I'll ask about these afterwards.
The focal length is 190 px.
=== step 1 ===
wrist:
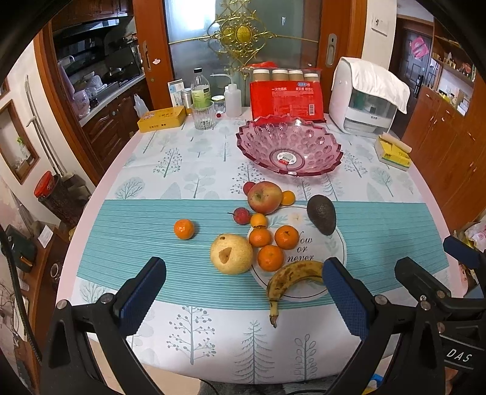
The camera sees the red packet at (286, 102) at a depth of 55 cm.
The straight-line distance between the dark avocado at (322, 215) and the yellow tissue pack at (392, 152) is 43 cm.
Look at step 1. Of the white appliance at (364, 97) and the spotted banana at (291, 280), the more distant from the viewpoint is the white appliance.
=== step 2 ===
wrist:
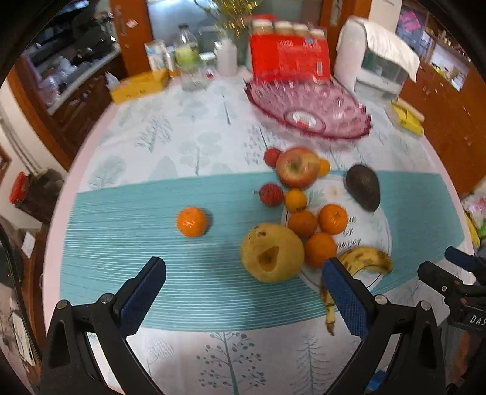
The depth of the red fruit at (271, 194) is 25 cm.
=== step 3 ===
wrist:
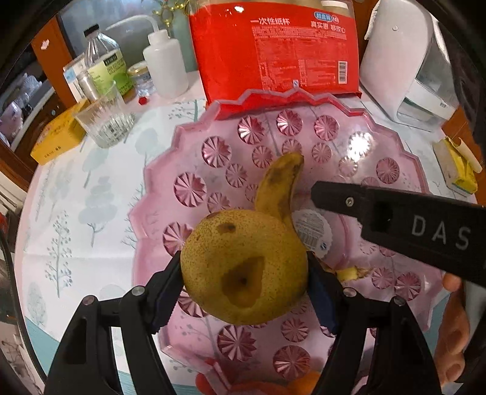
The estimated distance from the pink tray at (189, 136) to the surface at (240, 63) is 12 cm.
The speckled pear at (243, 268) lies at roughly 8 cm from the camera.
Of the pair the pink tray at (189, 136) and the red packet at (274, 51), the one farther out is the red packet.
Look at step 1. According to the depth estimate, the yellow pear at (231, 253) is 28 cm from the camera.
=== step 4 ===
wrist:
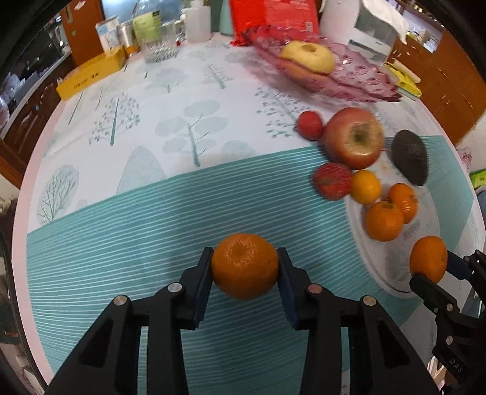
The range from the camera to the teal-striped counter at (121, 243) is 14 cm.
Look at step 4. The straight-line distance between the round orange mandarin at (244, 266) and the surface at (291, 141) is 15 cm.
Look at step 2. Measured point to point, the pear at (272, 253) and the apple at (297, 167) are 12 cm apart.
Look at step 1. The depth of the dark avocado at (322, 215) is 33 cm.
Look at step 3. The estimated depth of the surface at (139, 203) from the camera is 12 cm.
